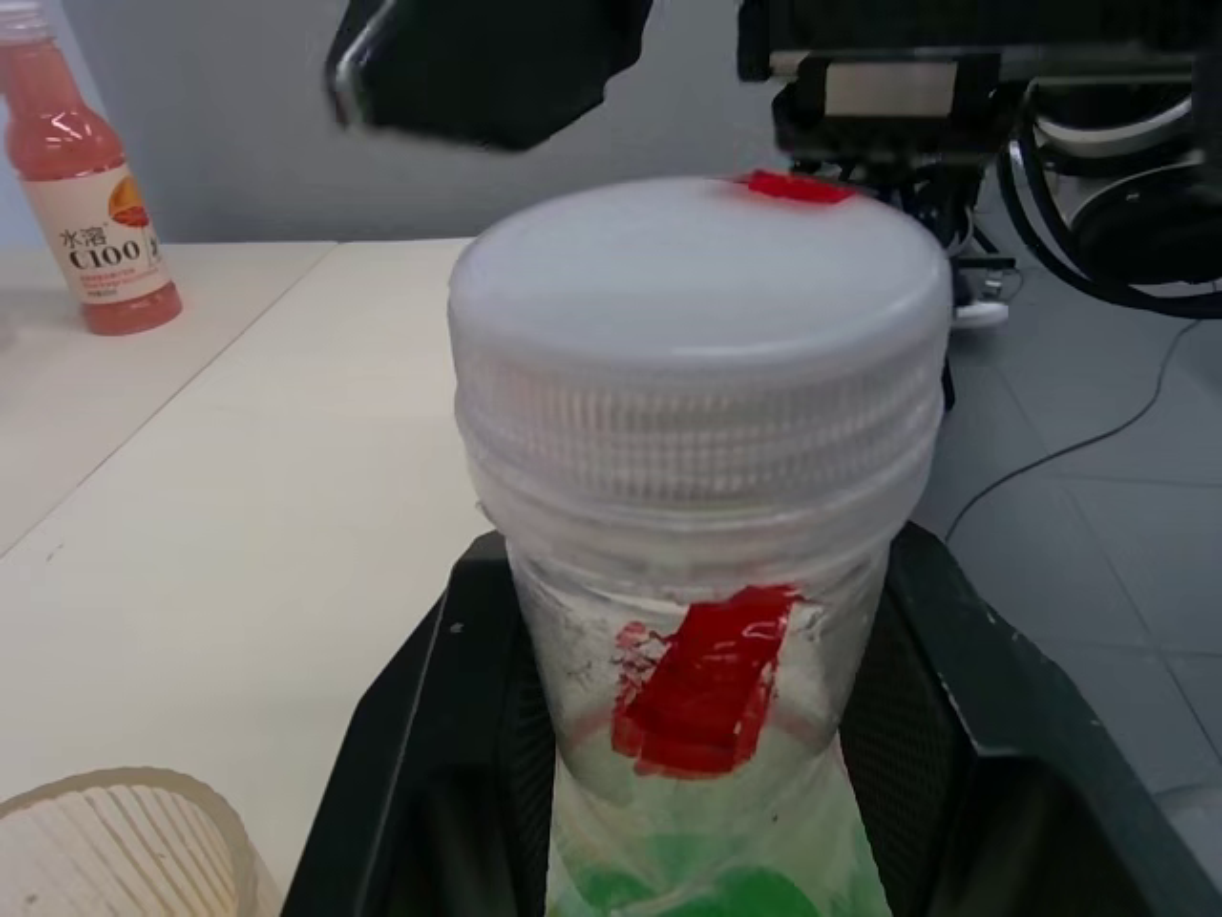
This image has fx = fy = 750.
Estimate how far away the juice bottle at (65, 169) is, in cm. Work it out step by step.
Real size ≈ 6.3 cm
Endpoints: (25, 188), (121, 144)
Size in the image = √((121 - 25)² + (188 - 144)²) = 106 px
Depth = focal length · real size / size in the image = 750 · 6.3 / 106 = 44.6 cm
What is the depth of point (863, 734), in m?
0.071
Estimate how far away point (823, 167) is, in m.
0.141
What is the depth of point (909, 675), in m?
0.062
